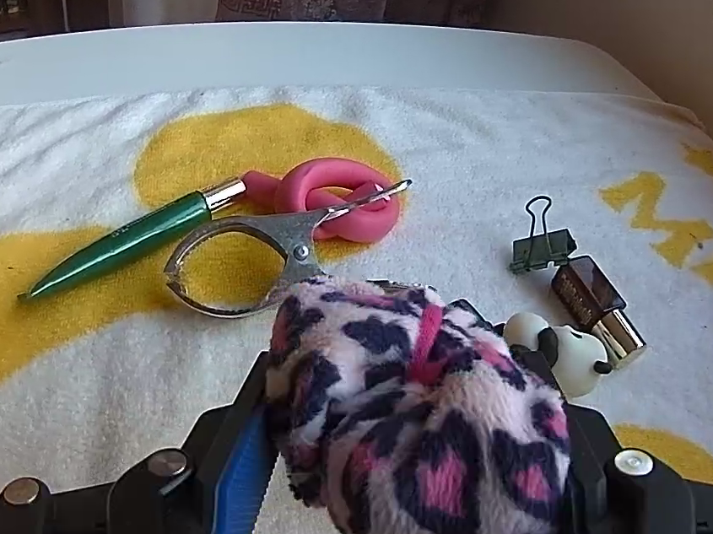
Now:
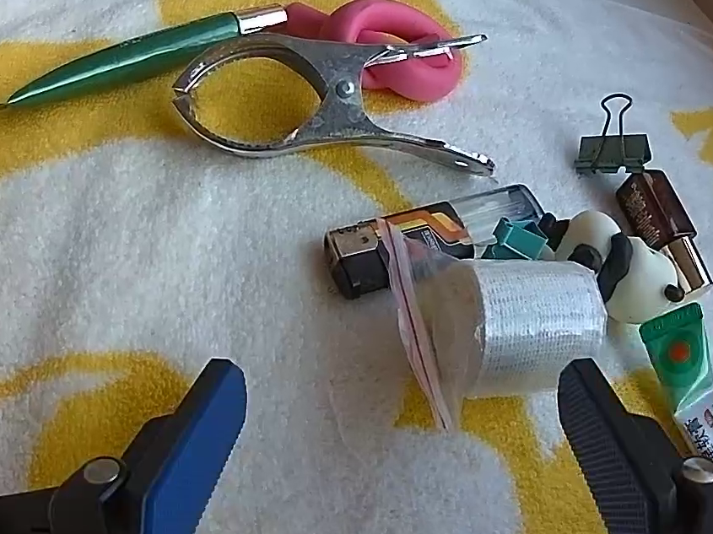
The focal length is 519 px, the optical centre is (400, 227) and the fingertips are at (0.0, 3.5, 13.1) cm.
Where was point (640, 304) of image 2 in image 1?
[573, 383]
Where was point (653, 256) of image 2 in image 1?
[579, 339]
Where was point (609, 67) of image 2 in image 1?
[538, 161]
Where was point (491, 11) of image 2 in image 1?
[423, 135]
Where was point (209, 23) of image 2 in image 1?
[182, 203]
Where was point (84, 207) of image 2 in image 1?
[110, 375]
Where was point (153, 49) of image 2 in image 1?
[139, 234]
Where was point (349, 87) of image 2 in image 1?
[304, 250]
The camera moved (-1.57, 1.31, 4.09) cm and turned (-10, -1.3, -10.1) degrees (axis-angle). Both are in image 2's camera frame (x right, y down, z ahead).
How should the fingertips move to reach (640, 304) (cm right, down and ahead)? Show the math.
Same point in image 1: (573, 383)
Lens distortion: too large to triangulate
Depth by eye ≈ 16.2 cm
Right of the camera ≈ 8.2 cm
Down from the camera ≈ 2.6 cm
Offset = (right, down, depth) − fingertips = (8.2, 2.6, 16.2) − (0.0, 3.5, 13.1) = (8.2, -0.9, 3.1) cm
Would closing now pinch that exact spot? no
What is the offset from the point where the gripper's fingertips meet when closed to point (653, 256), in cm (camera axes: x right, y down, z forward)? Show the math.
Same point in image 1: (579, 339)
Lens distortion: too large to triangulate
Depth by eye ≈ 16.2 cm
Right of the camera ≈ 8.6 cm
Down from the camera ≈ 1.0 cm
Offset = (right, down, depth) − fingertips = (8.6, 1.0, 16.2) − (0.0, 3.5, 13.1) = (8.6, -2.5, 3.1) cm
Would closing now pinch that exact spot? no
